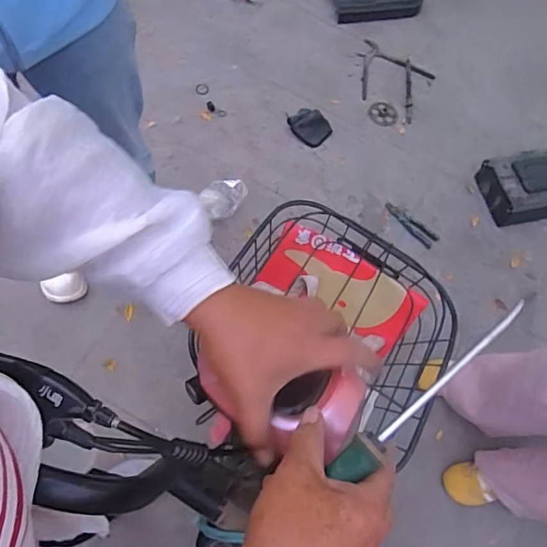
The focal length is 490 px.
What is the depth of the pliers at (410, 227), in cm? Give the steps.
Edges: (386, 203), (432, 243)
Physical size parallel to the image plane ≈ 20.0 cm
Size in the image = √((432 − 386)² + (243 − 203)²) = 61 px
Depth = focal length × physical size / size in the image = 490 × 20.0 / 61 = 160.7 cm
